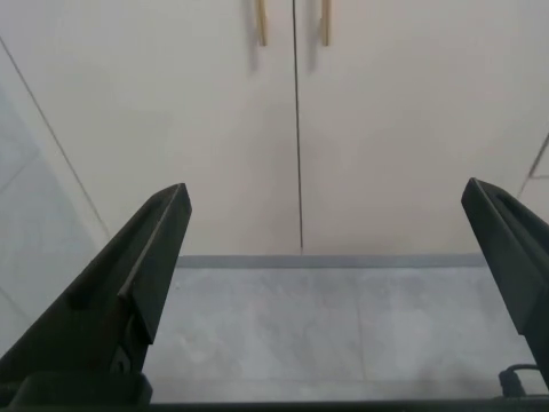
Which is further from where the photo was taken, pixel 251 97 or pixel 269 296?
pixel 269 296

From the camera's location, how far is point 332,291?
0.762 metres

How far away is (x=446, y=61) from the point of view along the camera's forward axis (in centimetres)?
45.3

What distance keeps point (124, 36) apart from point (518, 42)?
476mm

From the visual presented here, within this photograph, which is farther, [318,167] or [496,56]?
[318,167]

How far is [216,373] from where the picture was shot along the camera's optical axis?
2.250 ft

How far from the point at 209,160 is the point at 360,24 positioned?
28.1cm

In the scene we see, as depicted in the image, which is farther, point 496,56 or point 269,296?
point 269,296

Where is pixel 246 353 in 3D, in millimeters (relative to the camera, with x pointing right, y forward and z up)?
(-51, 704, -275)

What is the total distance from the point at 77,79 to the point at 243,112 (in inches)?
8.51

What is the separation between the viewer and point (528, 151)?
1.754 ft

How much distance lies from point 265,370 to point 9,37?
2.036ft

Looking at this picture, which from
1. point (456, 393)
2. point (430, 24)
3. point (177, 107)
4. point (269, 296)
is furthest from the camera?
point (269, 296)

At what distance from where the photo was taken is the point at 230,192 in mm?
612

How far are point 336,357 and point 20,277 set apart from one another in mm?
526

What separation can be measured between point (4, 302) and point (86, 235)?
179mm

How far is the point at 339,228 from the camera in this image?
65.4 centimetres

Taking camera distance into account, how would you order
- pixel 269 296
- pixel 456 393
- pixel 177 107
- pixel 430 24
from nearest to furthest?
pixel 430 24
pixel 177 107
pixel 456 393
pixel 269 296

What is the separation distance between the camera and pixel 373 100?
49.3cm

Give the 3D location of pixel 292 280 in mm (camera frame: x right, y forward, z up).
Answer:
(39, 784, -156)

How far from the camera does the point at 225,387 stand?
26.36 inches

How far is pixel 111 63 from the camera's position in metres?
0.487

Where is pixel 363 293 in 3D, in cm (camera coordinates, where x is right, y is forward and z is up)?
(18.2, 75.4, -17.8)
